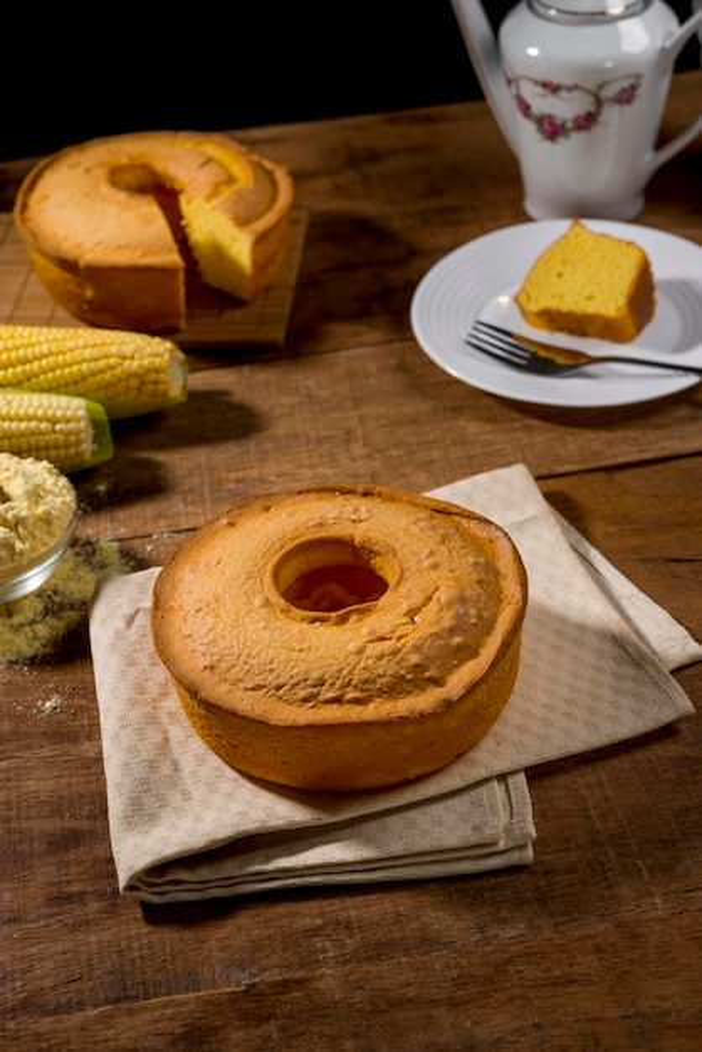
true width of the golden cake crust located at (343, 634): 8 inches
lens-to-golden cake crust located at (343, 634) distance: 45 inches
